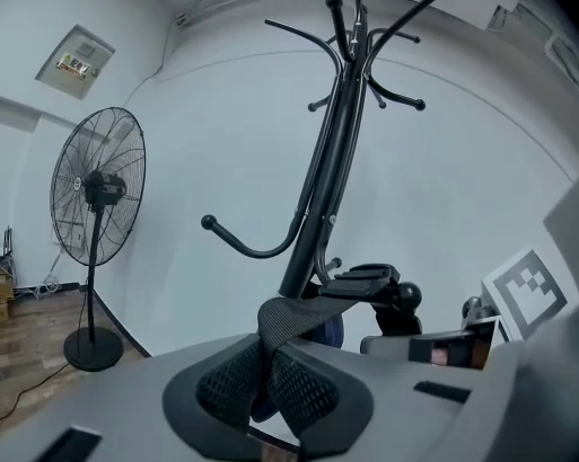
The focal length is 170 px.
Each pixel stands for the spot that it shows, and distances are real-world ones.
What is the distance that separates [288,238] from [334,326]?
153 millimetres

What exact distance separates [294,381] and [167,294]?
1013 millimetres

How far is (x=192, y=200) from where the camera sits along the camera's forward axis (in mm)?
795

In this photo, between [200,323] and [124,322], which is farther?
[124,322]

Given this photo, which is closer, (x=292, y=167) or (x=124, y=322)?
(x=292, y=167)

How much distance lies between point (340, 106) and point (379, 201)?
48.2 cm

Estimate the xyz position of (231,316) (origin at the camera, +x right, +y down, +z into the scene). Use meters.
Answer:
(-0.251, 0.382, 0.673)

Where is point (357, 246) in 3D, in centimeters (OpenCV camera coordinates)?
(24.9, 5.2, 61.8)

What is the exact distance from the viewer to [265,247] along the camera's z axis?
67.9 centimetres

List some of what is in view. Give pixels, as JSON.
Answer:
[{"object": "pedestal fan", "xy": [101, 192]}, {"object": "strap", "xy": [291, 319]}]

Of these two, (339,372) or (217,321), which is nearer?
(339,372)

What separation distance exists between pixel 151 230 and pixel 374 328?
4.117ft

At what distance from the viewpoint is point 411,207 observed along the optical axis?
1.987 ft

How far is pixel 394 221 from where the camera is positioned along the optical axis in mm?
609

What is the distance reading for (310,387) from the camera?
0.195 feet

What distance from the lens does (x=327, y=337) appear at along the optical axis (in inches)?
8.79

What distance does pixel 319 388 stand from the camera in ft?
0.184

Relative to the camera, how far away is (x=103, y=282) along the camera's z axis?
941 millimetres
